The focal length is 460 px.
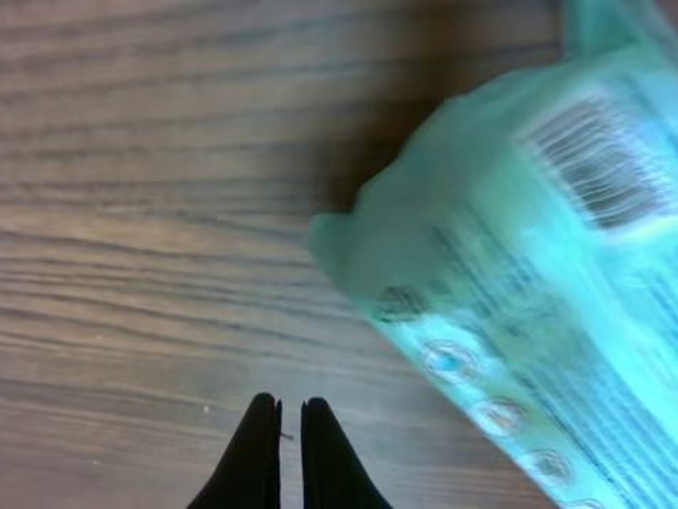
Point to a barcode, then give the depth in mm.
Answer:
(591, 157), 86 mm

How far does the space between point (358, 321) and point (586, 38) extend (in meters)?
0.086

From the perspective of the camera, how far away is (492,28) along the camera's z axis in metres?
0.095

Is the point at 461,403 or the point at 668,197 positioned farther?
the point at 461,403

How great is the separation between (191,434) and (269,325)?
0.063 meters

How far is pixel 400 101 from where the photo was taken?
0.338 feet

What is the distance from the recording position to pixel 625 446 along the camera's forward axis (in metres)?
0.114

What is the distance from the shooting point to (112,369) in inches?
6.07

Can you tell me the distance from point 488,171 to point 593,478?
84 millimetres

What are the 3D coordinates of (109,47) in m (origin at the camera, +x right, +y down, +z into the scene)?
(-0.054, -0.049, 0.103)

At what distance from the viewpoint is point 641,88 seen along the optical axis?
83 mm

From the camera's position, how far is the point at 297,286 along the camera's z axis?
5.10 inches

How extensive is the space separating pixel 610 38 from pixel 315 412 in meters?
0.091

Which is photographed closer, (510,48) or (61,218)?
(510,48)

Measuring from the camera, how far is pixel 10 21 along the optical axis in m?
0.102

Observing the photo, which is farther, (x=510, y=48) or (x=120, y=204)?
(x=120, y=204)

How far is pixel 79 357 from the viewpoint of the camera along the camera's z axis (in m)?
0.153

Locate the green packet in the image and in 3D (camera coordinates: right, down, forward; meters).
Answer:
(577, 269), at (0.048, 0.003, 0.095)

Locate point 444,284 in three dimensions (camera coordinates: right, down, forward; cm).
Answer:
(2.2, 0.6, 9.9)
